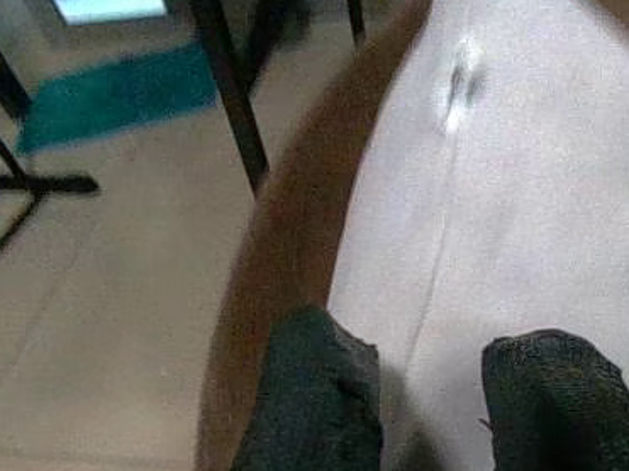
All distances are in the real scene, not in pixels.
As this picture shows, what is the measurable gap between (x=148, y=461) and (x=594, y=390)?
99.0cm

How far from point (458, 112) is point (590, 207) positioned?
3.5 cm

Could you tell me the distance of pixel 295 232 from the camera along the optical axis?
317mm

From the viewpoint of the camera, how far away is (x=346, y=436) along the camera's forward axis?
6.6cm

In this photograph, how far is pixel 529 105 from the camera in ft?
0.473

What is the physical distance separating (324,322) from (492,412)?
0.024 metres

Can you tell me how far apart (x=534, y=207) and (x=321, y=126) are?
228 millimetres

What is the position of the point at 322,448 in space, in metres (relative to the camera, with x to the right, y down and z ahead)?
(0.001, 0.020, 0.064)

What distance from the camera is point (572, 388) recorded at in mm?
72

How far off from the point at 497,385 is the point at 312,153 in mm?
262

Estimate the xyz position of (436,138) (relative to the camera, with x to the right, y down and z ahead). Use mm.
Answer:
(25, -20, 141)

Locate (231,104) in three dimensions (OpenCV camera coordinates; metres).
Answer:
(-0.080, -0.129, 0.707)

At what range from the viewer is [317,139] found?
1.121 ft

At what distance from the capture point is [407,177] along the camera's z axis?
0.452 feet

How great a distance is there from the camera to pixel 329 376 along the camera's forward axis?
74mm

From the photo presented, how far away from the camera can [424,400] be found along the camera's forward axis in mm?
107

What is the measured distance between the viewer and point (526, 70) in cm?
15.2
